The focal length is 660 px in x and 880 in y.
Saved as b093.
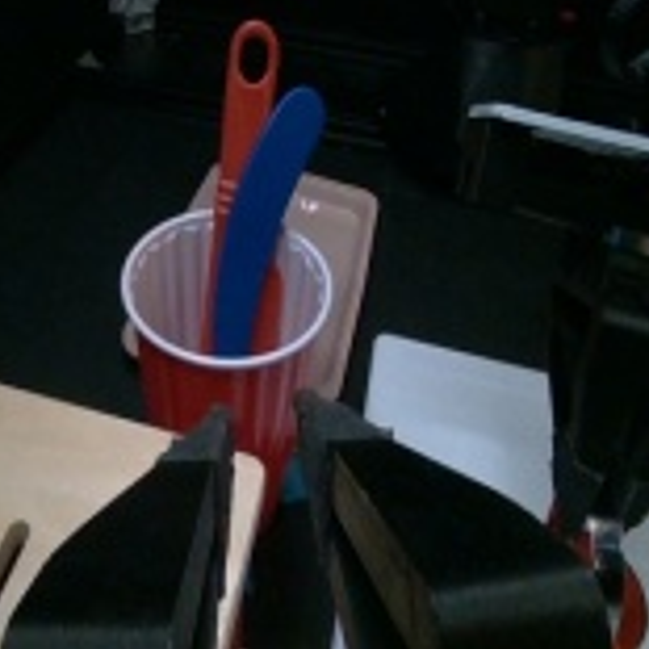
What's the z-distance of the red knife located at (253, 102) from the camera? 12.5 inches.
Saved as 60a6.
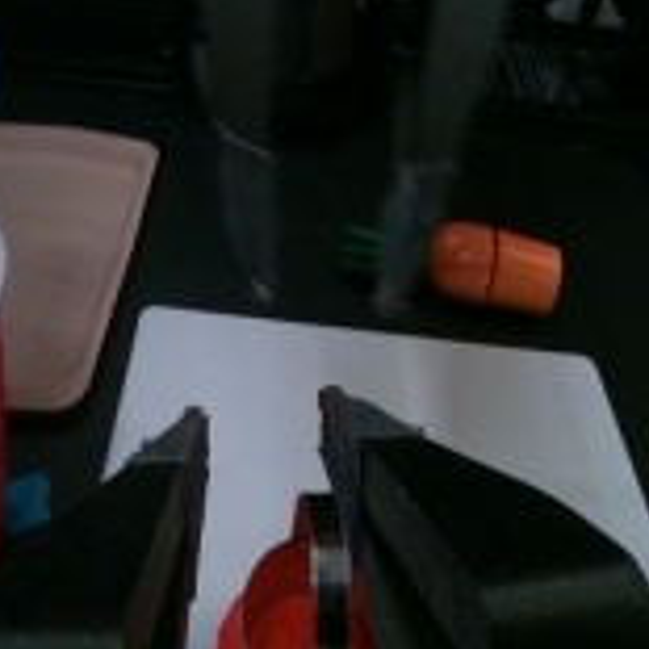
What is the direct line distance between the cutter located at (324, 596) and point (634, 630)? 4.5 inches.
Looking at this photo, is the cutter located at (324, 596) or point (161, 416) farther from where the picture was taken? Point (161, 416).
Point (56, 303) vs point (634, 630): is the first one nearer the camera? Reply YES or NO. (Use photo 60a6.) NO.
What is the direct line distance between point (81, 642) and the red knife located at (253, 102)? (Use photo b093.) 10.7 inches.
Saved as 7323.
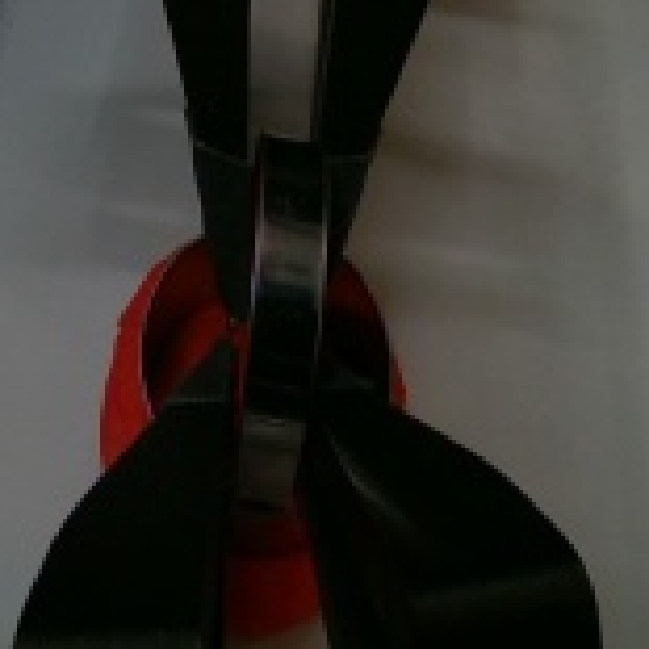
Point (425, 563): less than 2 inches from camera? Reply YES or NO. NO.
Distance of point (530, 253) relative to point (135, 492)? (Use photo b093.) 18.6 inches.
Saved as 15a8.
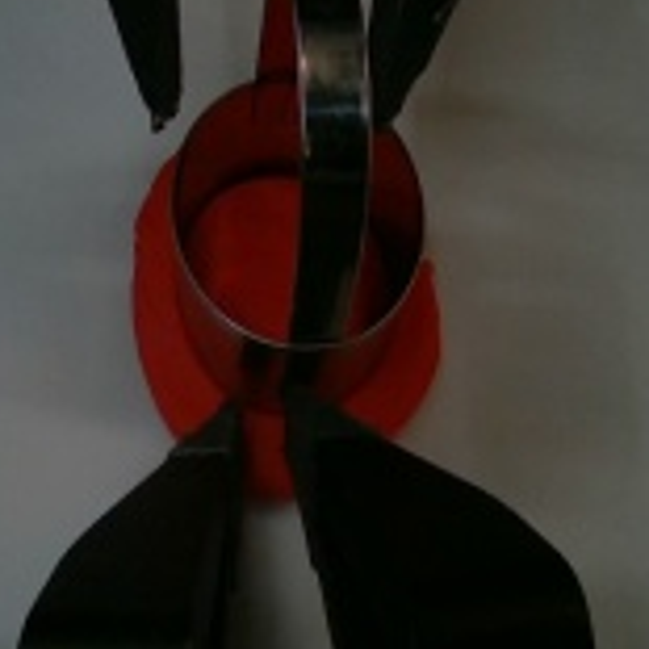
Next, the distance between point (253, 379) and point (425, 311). 1.7 inches.
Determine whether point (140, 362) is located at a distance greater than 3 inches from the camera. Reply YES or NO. YES.
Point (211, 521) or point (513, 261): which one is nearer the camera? Point (211, 521).
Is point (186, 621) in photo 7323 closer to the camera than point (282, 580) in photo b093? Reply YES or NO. YES.
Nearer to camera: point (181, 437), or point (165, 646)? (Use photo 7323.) Point (165, 646).
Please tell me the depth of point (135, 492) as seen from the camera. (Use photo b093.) 3.9 inches.
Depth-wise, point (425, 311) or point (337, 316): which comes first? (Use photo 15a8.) Point (337, 316).
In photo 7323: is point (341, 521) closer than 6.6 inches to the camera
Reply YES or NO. YES.
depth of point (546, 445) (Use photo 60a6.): 13.6 inches.
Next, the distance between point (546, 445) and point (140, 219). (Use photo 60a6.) 10.3 inches.
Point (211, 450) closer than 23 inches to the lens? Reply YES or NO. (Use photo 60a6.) YES.
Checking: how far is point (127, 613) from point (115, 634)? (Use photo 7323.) 0.1 inches.
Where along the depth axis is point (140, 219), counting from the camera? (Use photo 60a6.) 16.4 inches.
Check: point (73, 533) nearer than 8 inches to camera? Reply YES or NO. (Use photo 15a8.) YES.
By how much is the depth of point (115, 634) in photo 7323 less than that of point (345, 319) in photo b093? 14.4 inches.
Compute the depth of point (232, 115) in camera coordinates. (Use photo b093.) 12.5 inches.
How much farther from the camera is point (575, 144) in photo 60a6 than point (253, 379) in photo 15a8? 16.9 inches.
